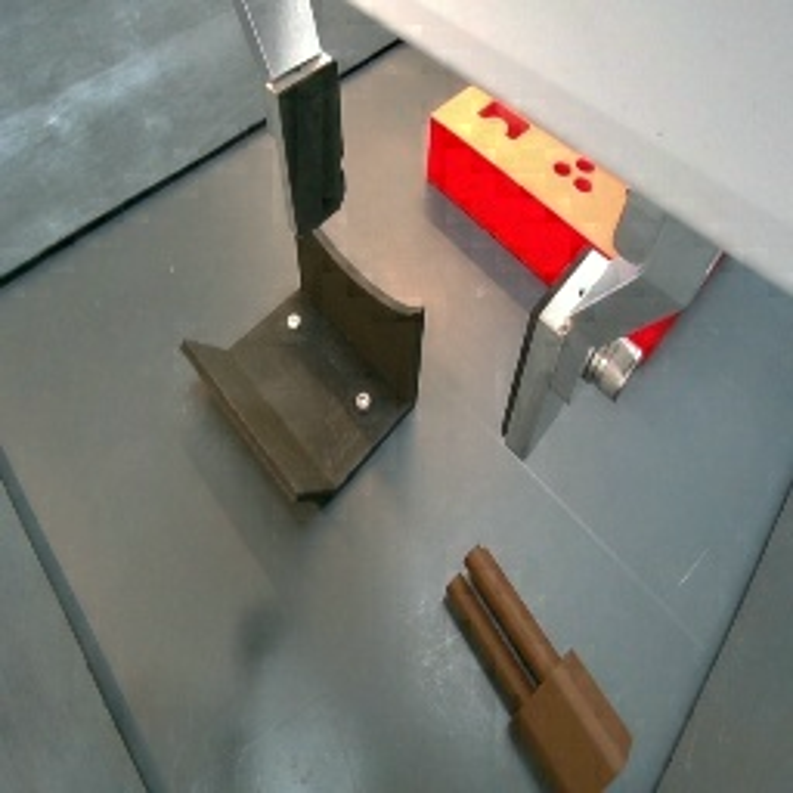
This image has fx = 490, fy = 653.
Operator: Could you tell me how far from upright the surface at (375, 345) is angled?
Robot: Around 1°
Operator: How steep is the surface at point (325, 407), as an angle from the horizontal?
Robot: Around 1°
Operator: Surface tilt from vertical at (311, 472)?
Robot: Around 41°
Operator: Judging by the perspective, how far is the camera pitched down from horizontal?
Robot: Around 55°
